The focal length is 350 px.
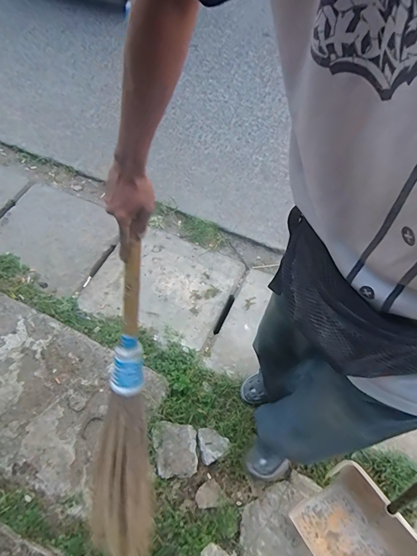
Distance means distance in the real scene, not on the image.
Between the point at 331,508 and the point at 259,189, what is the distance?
52.60 inches

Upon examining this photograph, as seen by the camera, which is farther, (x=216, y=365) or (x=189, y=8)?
(x=216, y=365)

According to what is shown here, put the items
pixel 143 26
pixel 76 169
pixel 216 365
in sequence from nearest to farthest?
1. pixel 143 26
2. pixel 216 365
3. pixel 76 169

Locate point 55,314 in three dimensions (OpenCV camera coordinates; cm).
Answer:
(-61.2, 14.5, 138.4)

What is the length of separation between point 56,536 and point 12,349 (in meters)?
0.624

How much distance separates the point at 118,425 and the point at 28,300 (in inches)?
36.38

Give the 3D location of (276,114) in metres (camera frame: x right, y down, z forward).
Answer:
(0.396, -0.951, 2.017)

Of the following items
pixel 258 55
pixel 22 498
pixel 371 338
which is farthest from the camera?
pixel 258 55

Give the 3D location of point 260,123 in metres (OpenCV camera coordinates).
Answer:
(0.298, -0.877, 1.978)

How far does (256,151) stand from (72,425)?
1549 mm

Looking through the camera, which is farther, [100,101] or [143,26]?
[100,101]

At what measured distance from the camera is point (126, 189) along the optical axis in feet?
1.845

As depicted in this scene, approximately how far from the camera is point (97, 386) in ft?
3.932

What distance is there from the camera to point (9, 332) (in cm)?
130.7

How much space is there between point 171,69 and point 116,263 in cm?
116.0

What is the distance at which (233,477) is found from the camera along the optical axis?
3.565 ft

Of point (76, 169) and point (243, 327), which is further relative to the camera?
point (76, 169)

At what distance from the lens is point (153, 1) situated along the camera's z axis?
1.303 ft

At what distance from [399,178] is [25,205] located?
6.007 feet

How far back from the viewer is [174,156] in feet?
6.069

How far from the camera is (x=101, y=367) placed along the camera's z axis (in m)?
1.234

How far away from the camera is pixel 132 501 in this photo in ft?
2.419

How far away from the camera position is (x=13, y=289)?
1433 millimetres
